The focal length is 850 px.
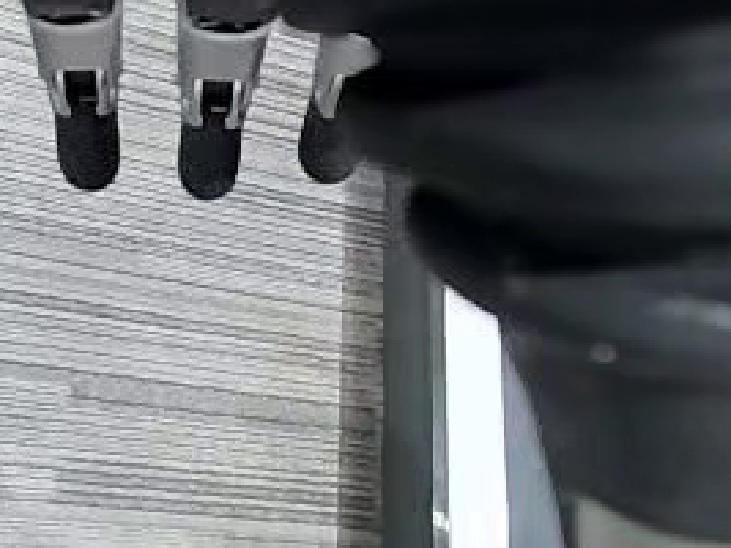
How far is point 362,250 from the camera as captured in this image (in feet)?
2.55

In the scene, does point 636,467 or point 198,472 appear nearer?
point 636,467

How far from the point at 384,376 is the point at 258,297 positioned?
12.5cm

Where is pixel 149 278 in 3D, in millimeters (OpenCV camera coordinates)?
(-171, 3, 658)

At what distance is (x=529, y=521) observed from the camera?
2.078 ft

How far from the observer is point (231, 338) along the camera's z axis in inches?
27.18

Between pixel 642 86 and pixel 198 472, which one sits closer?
pixel 642 86

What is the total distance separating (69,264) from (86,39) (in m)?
0.51

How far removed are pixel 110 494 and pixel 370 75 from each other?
0.60 m

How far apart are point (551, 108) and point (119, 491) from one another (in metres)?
0.62

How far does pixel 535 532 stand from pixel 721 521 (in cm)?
59.0

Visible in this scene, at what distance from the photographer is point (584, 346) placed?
0.220ft

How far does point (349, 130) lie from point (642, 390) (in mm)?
34

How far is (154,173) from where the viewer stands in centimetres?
67.5

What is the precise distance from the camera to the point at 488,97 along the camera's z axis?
0.06m

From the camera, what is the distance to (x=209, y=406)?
0.67 m

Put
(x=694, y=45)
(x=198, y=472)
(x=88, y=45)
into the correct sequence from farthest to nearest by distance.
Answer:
1. (x=198, y=472)
2. (x=88, y=45)
3. (x=694, y=45)

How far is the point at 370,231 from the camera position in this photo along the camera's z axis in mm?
785

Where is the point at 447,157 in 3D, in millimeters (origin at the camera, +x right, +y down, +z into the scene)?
(6, -9, 68)

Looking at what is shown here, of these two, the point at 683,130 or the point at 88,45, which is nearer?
the point at 683,130

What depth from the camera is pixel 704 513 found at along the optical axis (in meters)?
0.07

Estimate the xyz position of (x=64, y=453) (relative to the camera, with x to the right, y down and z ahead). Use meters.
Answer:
(-0.219, 0.132, 0.600)

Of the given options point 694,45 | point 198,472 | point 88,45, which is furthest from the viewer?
point 198,472
